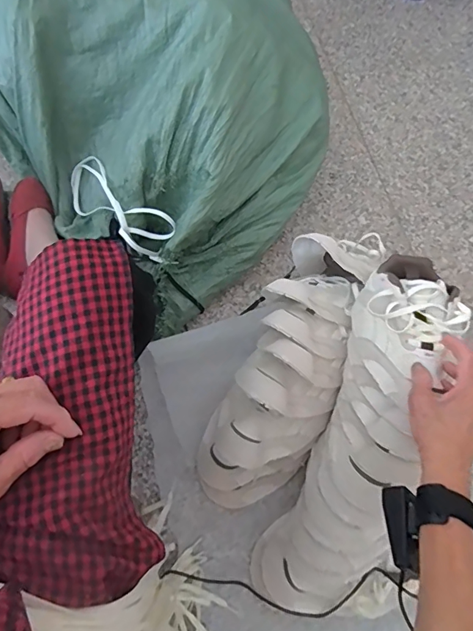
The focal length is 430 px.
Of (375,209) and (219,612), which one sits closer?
(219,612)

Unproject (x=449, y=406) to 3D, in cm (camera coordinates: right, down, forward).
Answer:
(21.5, 8.9, 46.7)

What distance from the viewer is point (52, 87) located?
2.148 feet

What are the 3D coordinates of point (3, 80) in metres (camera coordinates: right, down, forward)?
(-0.376, -0.379, 0.637)

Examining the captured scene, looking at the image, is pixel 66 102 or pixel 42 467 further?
pixel 66 102

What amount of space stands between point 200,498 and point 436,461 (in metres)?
0.385

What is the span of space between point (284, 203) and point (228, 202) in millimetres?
117

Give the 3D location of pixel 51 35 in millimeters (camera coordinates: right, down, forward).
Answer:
(-288, -438, 613)

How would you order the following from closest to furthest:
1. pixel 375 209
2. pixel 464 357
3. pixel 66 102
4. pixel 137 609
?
pixel 137 609 < pixel 464 357 < pixel 66 102 < pixel 375 209

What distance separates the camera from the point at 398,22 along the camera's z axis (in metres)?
1.080

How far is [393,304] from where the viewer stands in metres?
0.566

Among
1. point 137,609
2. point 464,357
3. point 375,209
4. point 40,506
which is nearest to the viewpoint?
point 40,506

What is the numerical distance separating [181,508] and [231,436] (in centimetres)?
16.1

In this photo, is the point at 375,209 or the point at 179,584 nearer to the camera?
the point at 179,584

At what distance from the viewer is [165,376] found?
2.326ft

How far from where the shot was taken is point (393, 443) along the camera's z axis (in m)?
0.537

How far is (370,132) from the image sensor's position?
961 mm

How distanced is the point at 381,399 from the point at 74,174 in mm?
623

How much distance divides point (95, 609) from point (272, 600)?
0.375 m

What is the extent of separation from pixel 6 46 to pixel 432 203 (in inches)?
33.39

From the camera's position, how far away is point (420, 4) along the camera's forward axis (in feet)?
3.606

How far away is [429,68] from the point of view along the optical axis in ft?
3.409

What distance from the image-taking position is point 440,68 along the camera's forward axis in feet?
3.415
